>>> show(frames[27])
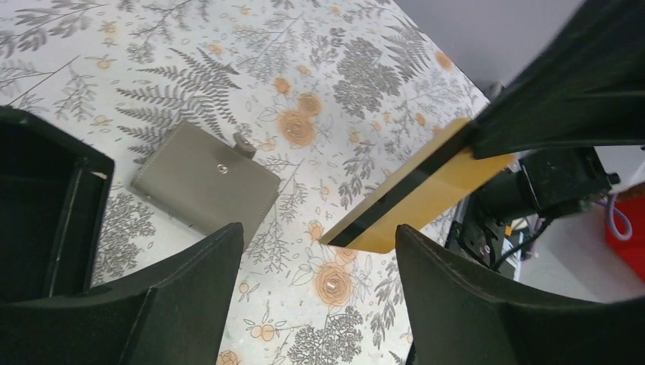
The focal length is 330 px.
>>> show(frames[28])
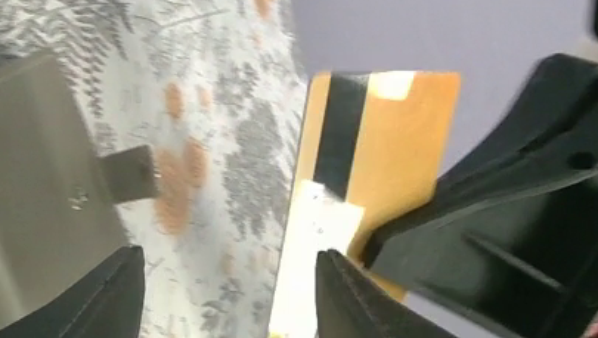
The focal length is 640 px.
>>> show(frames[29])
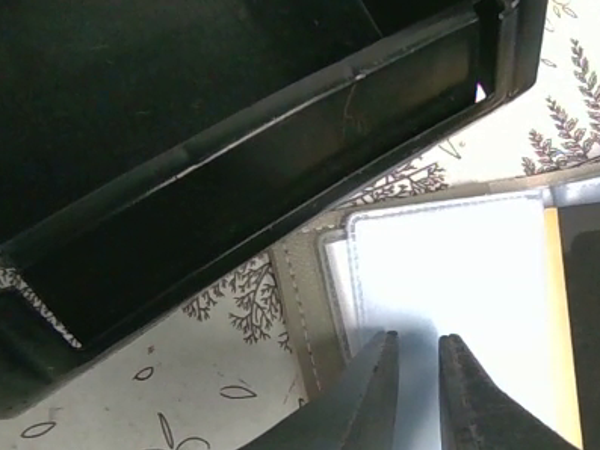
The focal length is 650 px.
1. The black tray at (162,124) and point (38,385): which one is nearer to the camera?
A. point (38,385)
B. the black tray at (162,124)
A.
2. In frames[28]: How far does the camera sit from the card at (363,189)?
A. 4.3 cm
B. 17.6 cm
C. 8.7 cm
B.
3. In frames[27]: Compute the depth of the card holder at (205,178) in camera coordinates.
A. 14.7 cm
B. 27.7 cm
B.
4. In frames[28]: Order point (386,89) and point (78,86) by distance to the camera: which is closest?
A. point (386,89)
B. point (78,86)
A.
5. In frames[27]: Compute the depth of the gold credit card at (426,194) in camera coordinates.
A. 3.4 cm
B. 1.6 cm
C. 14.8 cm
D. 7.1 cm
C.
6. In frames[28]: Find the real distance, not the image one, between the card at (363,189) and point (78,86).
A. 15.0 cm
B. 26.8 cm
A.
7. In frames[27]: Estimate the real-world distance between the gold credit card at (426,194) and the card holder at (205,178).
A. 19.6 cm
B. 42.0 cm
A.
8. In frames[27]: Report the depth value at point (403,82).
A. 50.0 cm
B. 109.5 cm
A.
